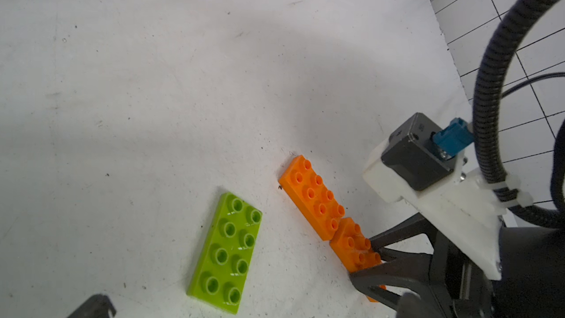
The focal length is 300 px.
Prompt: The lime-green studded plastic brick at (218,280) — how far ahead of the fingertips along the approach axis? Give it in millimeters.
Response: Roughly 58 millimetres.

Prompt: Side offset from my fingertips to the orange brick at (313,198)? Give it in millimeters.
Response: Around 60 millimetres to the right.

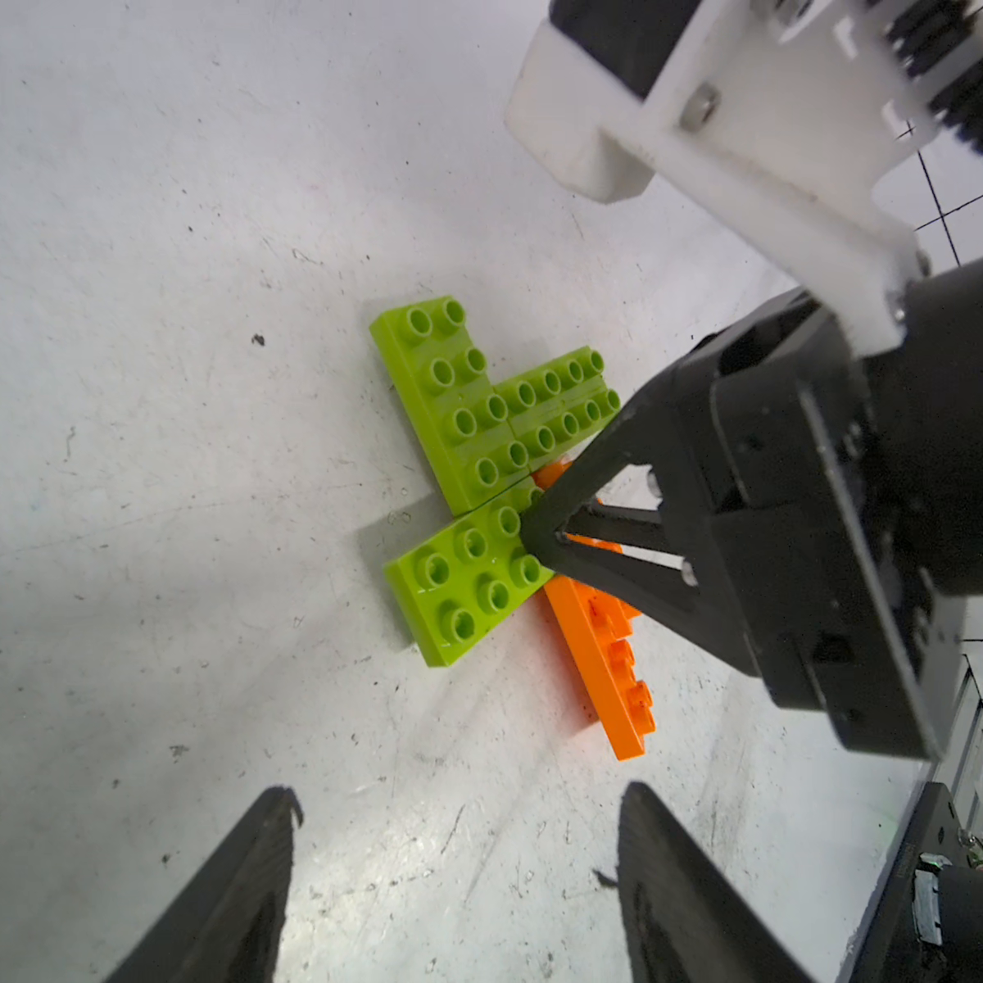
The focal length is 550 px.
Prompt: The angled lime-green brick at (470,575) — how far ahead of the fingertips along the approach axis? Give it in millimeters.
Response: Roughly 73 millimetres.

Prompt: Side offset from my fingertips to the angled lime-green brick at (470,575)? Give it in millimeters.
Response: Around 12 millimetres to the right.

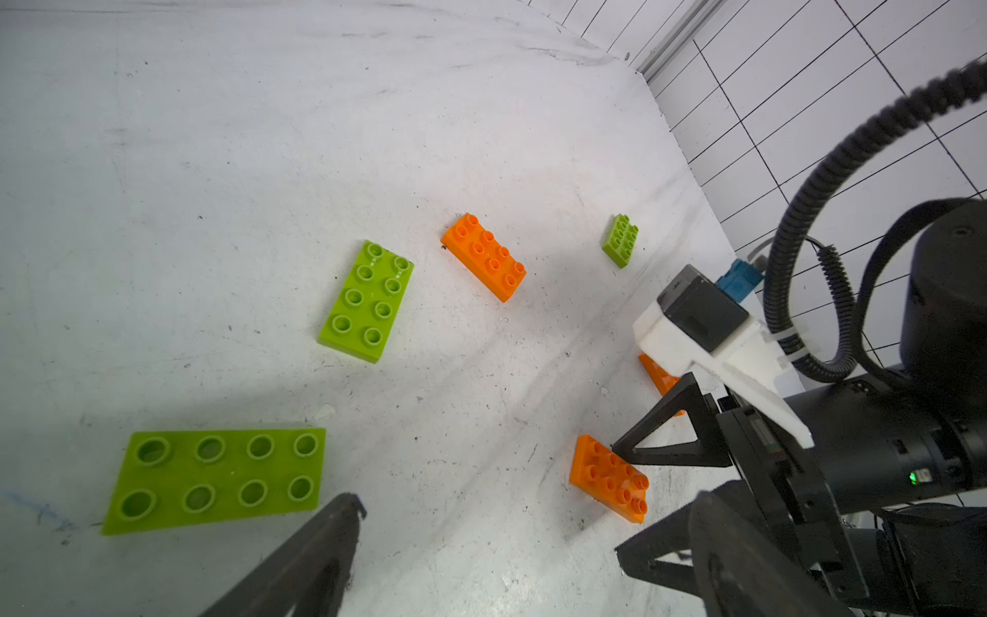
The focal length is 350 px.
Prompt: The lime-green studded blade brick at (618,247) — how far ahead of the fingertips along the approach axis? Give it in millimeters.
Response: Roughly 295 millimetres.

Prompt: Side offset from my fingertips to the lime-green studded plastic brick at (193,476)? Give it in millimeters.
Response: Around 118 millimetres to the left.

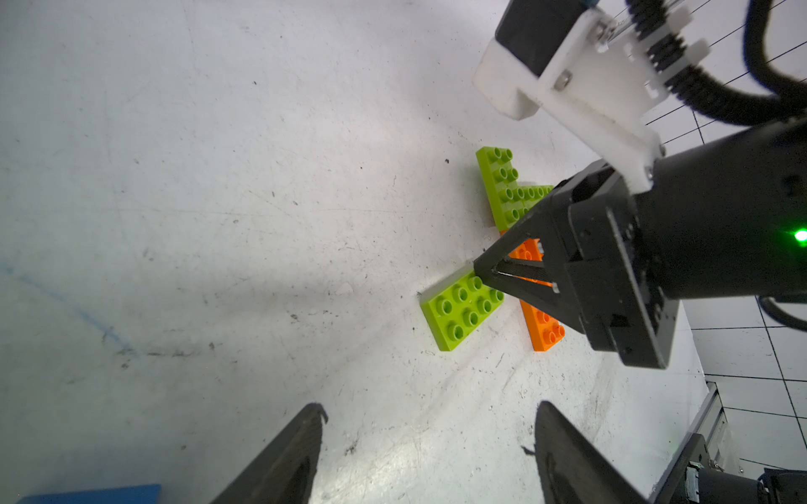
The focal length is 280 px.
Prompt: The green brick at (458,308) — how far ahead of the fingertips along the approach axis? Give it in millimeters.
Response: Roughly 83 millimetres.

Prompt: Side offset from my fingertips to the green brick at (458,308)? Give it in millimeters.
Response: Around 27 millimetres to the right.

